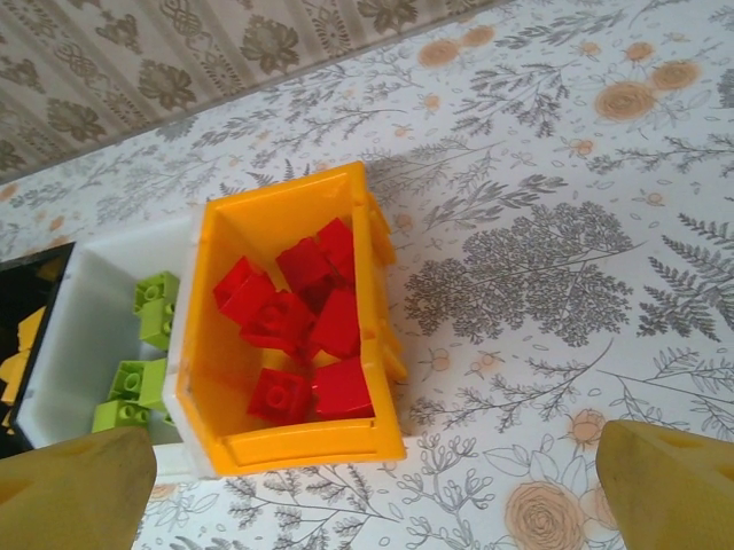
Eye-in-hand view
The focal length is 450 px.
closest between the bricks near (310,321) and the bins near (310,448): The bins.
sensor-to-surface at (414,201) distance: 36cm.
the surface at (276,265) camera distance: 36cm.
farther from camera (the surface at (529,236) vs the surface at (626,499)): The surface at (529,236).
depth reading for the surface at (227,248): 32cm.
